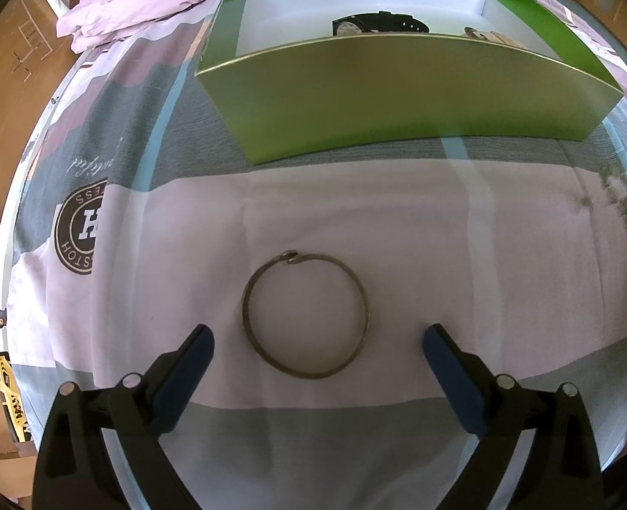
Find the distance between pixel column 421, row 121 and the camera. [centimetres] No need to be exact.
Close to 12 centimetres.
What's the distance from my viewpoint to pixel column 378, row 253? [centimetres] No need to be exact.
About 12 centimetres from the camera.
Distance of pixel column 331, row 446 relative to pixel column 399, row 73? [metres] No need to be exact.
The distance is about 0.17 metres.
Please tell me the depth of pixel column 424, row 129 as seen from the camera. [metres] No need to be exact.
The camera is 0.13 metres from pixel column 424, row 129.
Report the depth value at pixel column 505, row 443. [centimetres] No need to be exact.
Looks like 4 centimetres.
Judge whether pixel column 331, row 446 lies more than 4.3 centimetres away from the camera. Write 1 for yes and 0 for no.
1
